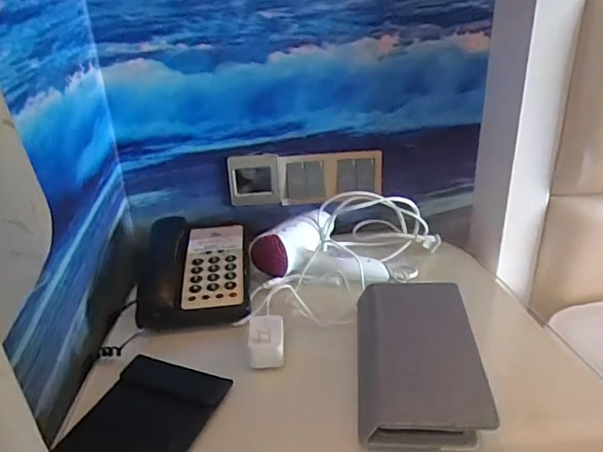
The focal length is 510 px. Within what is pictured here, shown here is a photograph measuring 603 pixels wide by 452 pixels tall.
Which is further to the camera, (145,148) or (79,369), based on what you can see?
(145,148)

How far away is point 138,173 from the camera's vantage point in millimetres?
849

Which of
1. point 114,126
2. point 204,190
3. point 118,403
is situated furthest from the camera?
point 204,190

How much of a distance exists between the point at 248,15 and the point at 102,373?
1.704 ft

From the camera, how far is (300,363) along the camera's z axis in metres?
0.639

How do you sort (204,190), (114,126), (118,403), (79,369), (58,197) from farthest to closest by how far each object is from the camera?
(204,190) → (114,126) → (79,369) → (58,197) → (118,403)

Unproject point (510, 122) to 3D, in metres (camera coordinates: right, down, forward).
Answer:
(0.331, -0.164, 0.813)

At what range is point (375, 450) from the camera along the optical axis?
51.5 centimetres

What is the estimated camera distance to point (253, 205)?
90.5cm

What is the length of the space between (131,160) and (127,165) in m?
0.013

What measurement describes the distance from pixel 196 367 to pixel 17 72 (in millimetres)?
385

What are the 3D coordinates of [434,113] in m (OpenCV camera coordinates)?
(0.220, -0.186, 0.847)

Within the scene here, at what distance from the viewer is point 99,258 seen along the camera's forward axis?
2.360 feet

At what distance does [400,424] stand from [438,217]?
0.521 metres

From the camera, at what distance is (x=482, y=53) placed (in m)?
0.807

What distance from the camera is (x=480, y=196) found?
0.872 meters

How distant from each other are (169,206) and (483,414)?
605mm

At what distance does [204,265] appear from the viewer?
2.462 ft

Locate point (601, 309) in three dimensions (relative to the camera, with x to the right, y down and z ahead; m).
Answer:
(0.466, 0.129, 0.796)

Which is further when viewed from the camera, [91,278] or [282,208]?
[282,208]

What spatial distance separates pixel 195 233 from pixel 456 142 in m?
0.466

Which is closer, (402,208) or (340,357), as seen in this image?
(340,357)

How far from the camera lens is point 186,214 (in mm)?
904
